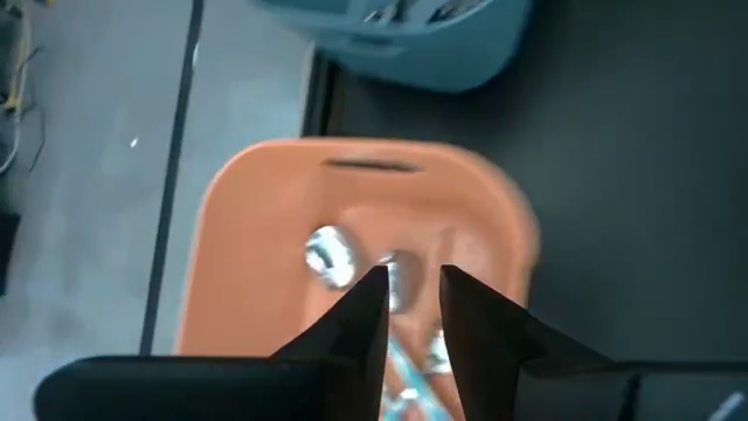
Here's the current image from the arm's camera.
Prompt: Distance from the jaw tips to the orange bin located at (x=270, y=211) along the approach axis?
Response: 15.8 cm

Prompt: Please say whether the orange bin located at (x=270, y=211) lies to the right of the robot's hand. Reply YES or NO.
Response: NO

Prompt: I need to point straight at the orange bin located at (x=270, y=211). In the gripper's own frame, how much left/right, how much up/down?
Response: 8.7 cm left and 3.5 cm down

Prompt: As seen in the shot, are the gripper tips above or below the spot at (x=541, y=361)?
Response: above

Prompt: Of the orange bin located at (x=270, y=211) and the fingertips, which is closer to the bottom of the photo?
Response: the fingertips

